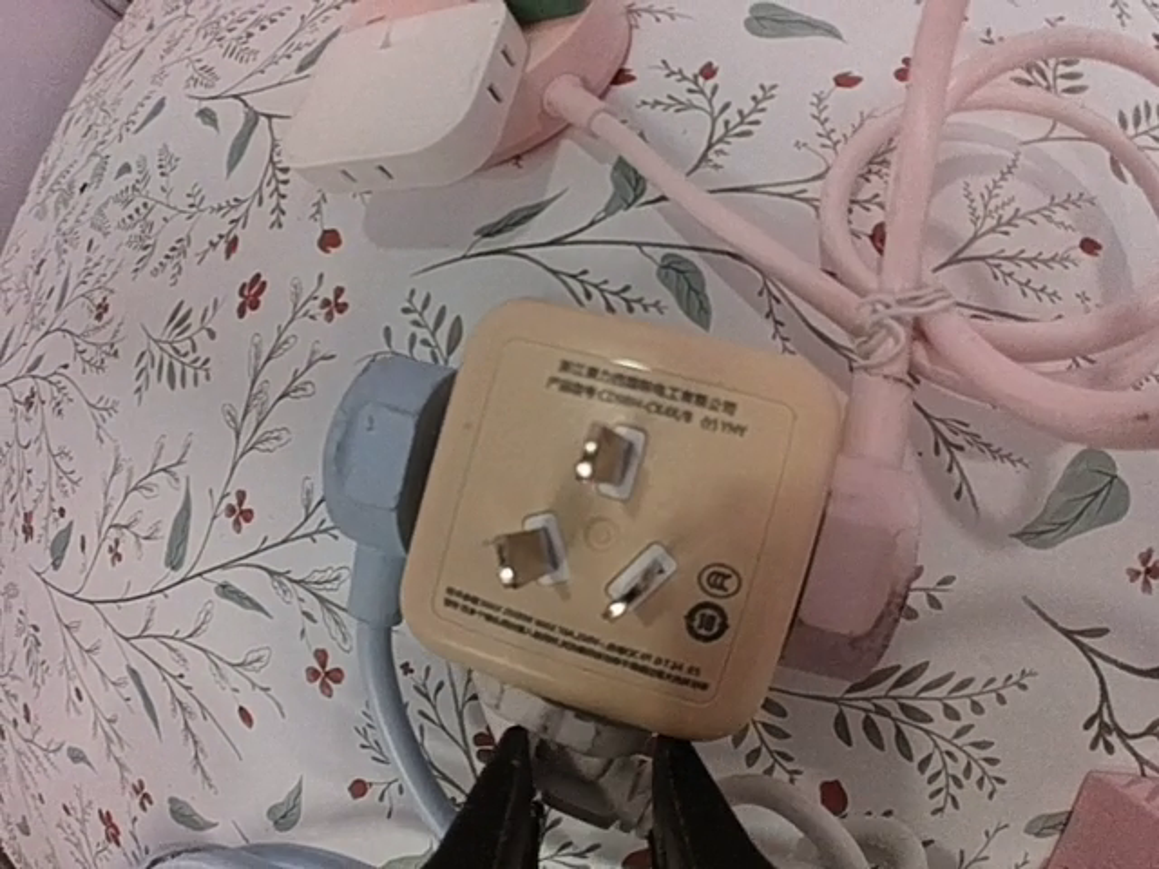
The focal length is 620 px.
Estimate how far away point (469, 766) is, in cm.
14.3
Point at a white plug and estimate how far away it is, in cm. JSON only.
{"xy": [411, 95], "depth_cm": 13.4}
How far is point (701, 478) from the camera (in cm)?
7.9
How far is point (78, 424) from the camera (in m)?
0.232
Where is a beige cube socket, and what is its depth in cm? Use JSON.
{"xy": [649, 616], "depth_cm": 7.8}
